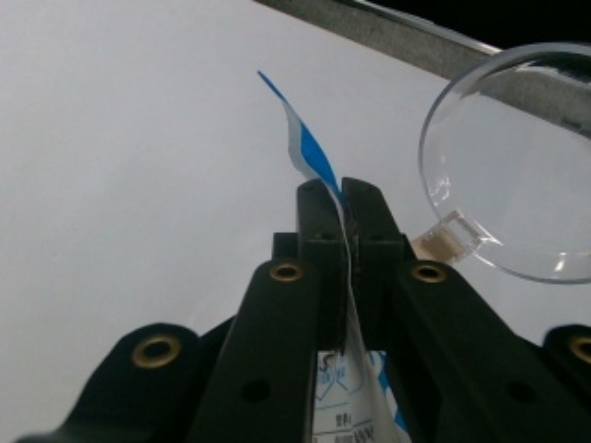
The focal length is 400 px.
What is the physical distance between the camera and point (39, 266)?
23.4 cm

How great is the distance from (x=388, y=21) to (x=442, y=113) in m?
1.213

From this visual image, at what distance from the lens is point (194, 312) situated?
235 millimetres

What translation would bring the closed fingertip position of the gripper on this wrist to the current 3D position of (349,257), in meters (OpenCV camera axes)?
(-0.001, 0.007, -0.018)

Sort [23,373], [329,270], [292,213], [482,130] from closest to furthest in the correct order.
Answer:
[329,270]
[23,373]
[292,213]
[482,130]

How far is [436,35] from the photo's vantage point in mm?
1167

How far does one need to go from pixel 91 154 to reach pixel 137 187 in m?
0.040

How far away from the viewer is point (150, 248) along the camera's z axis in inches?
9.78

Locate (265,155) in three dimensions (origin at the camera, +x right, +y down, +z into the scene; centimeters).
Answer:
(-2.2, -4.7, 29.0)

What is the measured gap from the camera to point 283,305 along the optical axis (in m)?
0.070

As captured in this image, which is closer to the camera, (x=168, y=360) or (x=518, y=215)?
(x=168, y=360)

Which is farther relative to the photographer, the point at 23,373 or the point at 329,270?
the point at 23,373

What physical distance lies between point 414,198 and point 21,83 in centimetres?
29.2

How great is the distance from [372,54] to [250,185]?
0.174m

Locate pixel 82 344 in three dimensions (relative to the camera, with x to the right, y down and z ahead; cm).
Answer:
(-11.5, 6.7, 22.0)

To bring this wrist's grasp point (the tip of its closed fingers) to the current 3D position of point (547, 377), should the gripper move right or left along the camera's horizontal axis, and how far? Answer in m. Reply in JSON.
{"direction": "right", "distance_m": 0.021}

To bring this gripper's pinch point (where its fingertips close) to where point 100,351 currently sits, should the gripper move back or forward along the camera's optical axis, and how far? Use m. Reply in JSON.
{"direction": "forward", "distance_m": 0.109}

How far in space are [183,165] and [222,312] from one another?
0.106 metres

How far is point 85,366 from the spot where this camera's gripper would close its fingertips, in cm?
17.9

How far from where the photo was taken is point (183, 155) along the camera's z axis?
0.280 m

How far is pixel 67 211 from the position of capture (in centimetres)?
25.1

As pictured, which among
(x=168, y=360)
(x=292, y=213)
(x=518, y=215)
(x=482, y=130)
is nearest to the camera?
(x=168, y=360)

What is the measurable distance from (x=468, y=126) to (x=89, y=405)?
345mm

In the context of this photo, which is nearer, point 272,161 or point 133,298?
point 133,298

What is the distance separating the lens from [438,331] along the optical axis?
0.063 metres

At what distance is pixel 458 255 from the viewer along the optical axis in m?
0.162

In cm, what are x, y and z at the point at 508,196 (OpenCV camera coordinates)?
(16.7, -2.0, 30.7)
